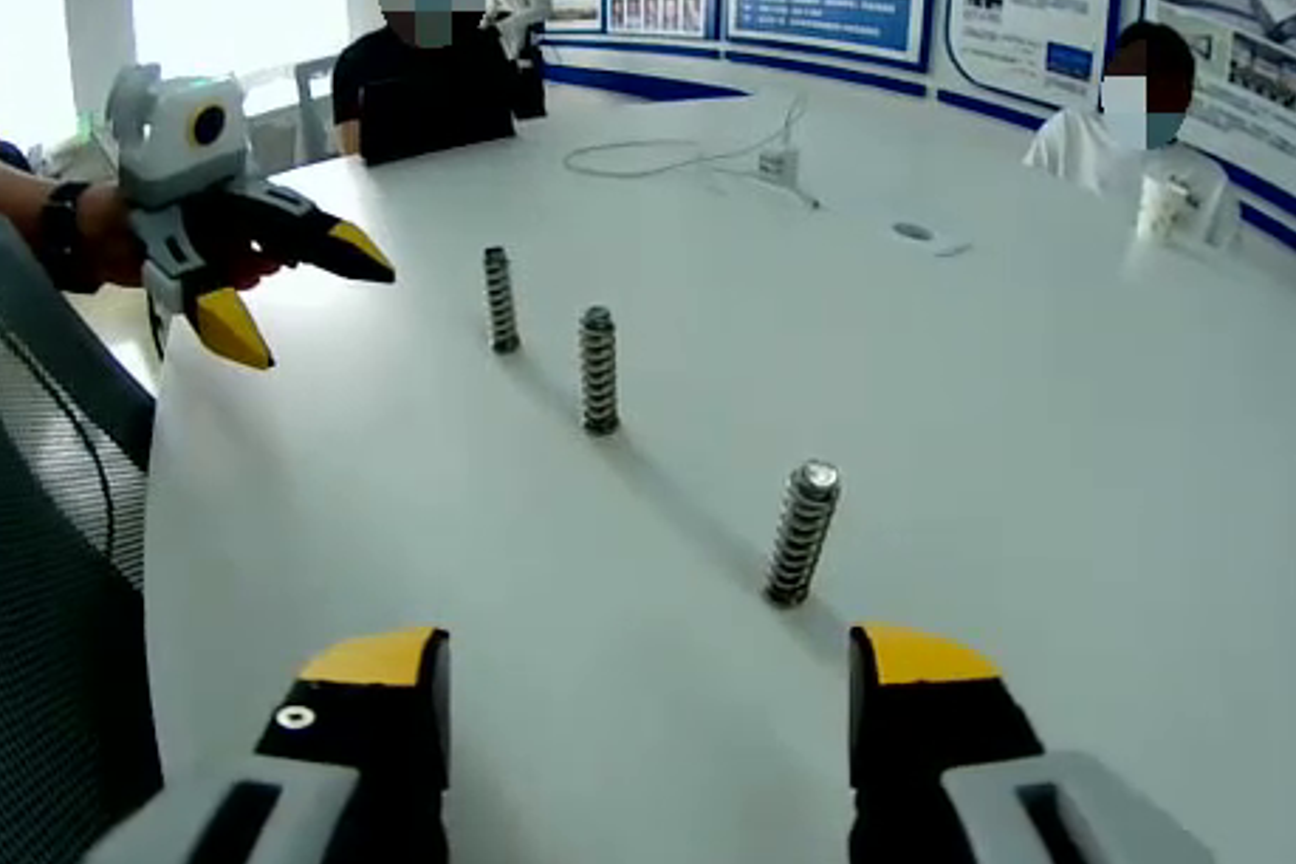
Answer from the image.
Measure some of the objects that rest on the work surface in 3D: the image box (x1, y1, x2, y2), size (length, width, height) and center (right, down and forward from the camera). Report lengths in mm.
metal spring: [765, 460, 839, 607], [14, 9, 58], [46, 36, 180] mm

